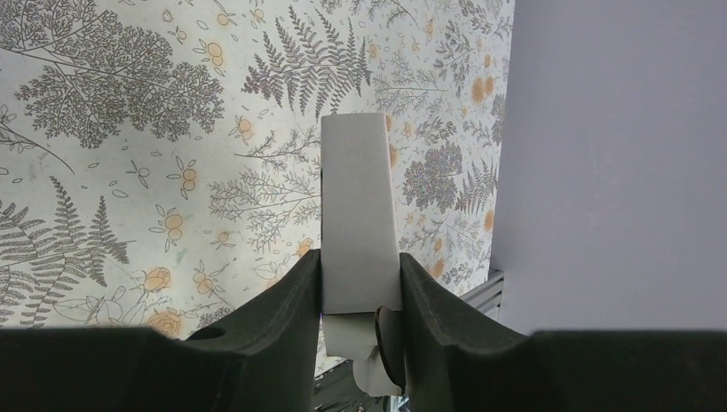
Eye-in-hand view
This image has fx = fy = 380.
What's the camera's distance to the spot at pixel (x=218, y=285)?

0.320 m

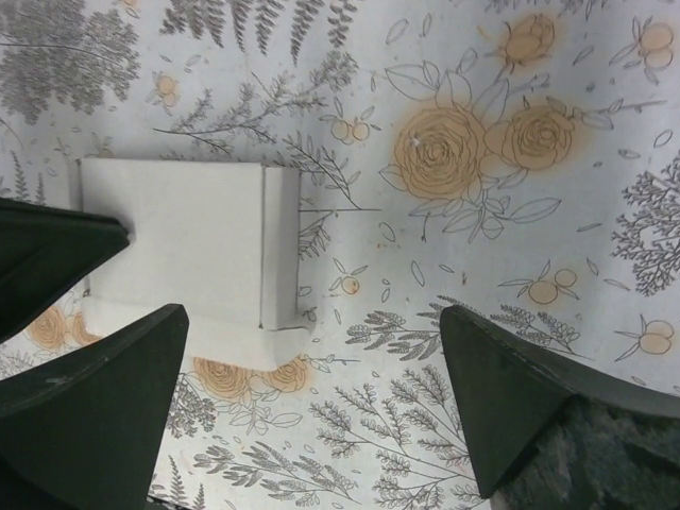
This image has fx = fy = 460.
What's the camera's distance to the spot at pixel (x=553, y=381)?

0.086 m

